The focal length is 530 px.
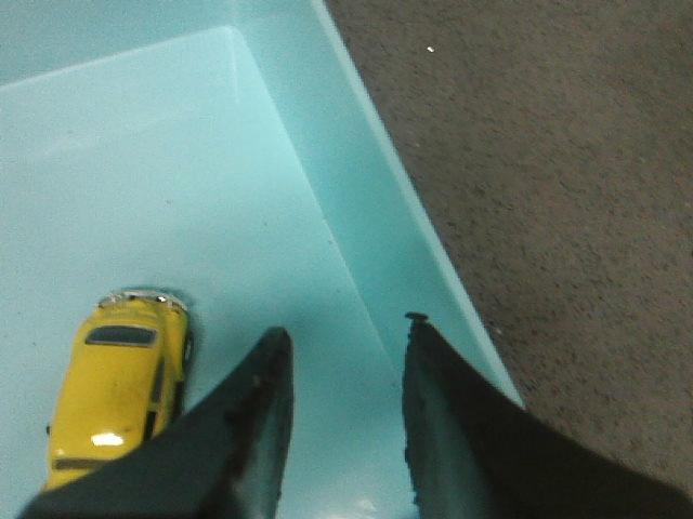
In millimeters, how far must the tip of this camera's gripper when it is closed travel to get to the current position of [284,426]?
21

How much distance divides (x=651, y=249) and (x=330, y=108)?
0.650ft

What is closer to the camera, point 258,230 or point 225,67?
point 258,230

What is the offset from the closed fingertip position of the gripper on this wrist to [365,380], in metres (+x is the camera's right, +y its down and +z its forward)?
(0.009, 0.034, 0.136)

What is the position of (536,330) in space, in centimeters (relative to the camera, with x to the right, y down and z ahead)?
(9.7, 4.7, 27.5)

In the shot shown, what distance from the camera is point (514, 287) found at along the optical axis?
0.280 metres

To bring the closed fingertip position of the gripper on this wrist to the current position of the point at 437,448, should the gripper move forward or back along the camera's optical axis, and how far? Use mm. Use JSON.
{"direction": "back", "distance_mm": 31}

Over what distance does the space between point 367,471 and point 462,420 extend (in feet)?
0.604

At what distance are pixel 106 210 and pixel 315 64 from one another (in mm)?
124

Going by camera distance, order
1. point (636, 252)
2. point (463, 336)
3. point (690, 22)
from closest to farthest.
point (463, 336)
point (636, 252)
point (690, 22)

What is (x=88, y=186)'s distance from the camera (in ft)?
0.862

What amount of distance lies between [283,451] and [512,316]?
0.199 metres

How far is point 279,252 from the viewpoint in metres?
0.266

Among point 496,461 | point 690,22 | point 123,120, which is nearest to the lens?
point 496,461

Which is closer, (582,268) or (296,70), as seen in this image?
(296,70)

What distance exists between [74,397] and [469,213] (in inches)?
8.01

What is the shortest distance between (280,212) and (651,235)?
0.206m

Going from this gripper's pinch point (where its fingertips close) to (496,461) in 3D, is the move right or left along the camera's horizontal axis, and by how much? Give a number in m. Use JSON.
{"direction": "right", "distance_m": 0.018}

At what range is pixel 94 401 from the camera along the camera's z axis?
0.201 metres

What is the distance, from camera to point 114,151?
269 millimetres

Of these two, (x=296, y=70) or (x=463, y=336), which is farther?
(x=296, y=70)

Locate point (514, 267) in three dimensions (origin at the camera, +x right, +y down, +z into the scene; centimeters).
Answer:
(8.9, 1.6, 28.3)

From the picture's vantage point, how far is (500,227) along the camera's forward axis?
29.0 cm

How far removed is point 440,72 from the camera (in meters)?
0.315

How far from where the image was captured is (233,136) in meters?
0.281

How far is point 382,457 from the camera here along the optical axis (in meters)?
0.243

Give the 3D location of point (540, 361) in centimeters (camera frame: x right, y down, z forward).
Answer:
(9.7, 6.2, 27.0)
